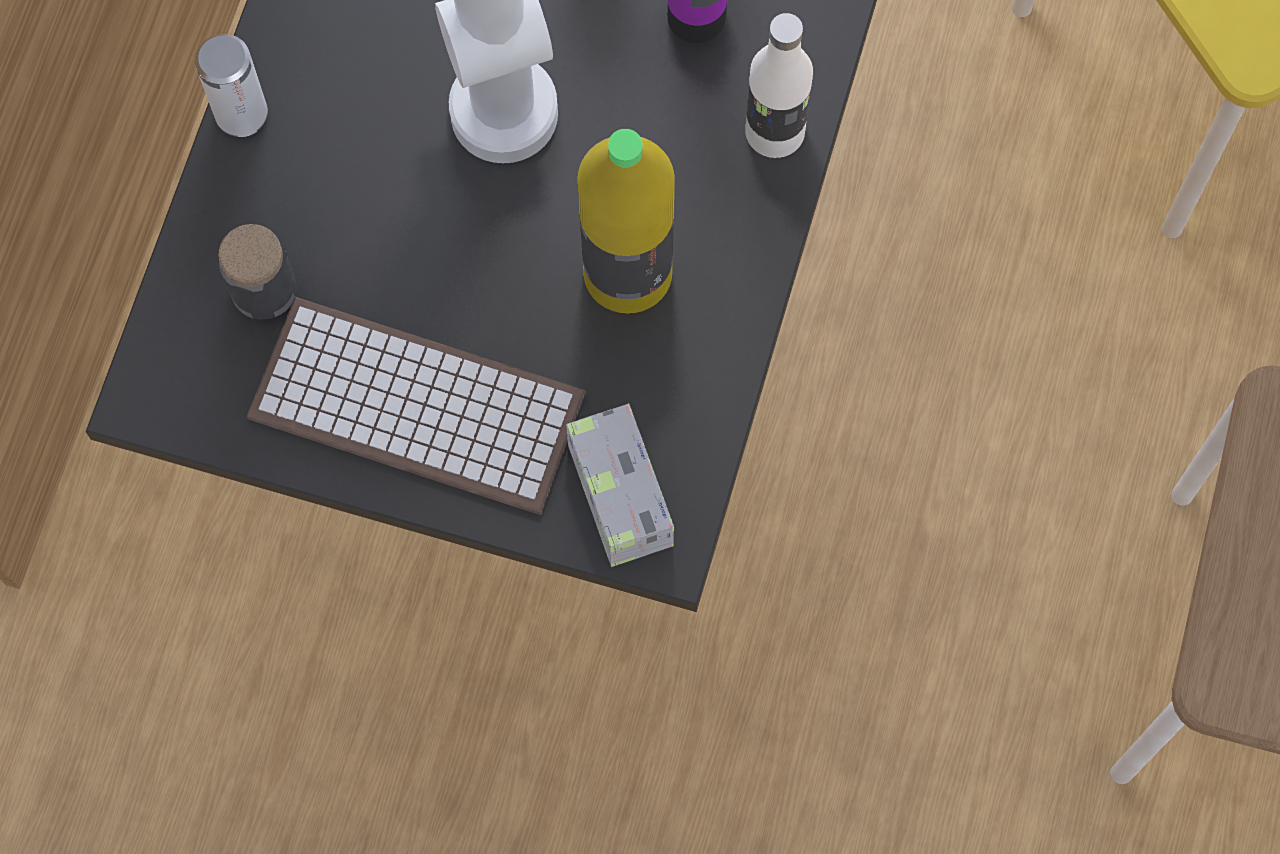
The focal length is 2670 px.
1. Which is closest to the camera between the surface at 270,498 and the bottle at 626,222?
The bottle at 626,222
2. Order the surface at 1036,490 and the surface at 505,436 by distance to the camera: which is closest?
The surface at 505,436
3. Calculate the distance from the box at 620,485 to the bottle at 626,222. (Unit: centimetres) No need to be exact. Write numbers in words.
Twenty-six centimetres
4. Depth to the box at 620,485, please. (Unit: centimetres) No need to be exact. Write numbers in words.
Two hundred fifty centimetres
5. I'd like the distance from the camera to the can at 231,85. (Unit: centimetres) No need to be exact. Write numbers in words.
Two hundred fifty-seven centimetres
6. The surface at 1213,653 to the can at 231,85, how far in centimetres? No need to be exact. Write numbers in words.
One hundred twenty-five centimetres
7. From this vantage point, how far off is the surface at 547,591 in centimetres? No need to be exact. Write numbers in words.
Three hundred forty-seven centimetres
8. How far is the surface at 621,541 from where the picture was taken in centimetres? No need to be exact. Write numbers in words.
Two hundred forty-eight centimetres
